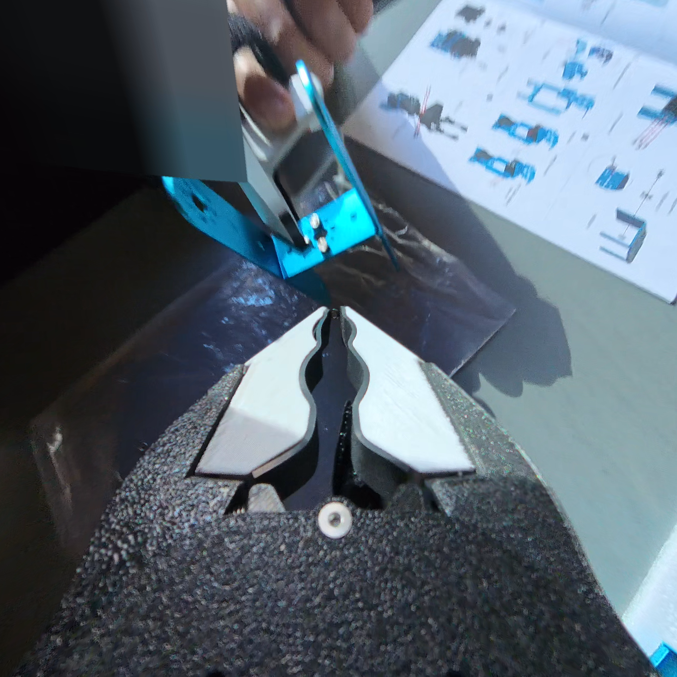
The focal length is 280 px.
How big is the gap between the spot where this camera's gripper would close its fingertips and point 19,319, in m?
0.253

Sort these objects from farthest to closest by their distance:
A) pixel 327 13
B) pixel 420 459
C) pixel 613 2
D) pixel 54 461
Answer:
pixel 613 2, pixel 54 461, pixel 327 13, pixel 420 459

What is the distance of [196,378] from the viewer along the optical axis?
0.201 meters

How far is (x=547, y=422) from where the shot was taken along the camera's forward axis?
184mm

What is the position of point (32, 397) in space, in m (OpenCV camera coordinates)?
(-0.218, 0.042, 0.202)

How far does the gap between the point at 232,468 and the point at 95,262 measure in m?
0.255

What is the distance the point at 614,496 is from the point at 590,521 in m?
0.021

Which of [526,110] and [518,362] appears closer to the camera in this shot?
[518,362]

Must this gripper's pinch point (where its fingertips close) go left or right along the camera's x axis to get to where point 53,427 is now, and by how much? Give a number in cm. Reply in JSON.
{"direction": "left", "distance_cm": 19.6}

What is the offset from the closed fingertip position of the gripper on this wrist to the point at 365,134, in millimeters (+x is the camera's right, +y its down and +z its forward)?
(25, -164, 97)

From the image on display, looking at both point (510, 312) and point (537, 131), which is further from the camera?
point (537, 131)

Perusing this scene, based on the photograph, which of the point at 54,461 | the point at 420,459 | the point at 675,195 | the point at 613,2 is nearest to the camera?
the point at 420,459

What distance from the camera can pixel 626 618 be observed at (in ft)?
0.508

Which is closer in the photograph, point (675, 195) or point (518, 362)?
point (518, 362)

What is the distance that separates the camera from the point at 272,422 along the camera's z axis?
0.075 metres

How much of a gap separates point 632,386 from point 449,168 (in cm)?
20.7

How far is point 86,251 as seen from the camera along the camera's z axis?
0.232m

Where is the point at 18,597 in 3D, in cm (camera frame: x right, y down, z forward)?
(-19.2, 15.5, 17.1)

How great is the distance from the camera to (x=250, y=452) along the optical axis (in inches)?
2.66

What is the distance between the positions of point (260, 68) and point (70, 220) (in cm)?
20.5

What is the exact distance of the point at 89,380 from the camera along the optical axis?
204mm

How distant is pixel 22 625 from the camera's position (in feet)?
0.547

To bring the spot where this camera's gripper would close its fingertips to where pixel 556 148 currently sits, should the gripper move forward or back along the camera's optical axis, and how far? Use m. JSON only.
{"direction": "forward", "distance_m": 0.081}

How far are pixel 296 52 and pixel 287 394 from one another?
179mm

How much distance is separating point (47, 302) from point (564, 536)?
0.323 metres

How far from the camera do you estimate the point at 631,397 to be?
18.5 centimetres

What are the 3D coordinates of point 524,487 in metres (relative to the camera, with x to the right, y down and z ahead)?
(0.039, 0.032, 0.060)
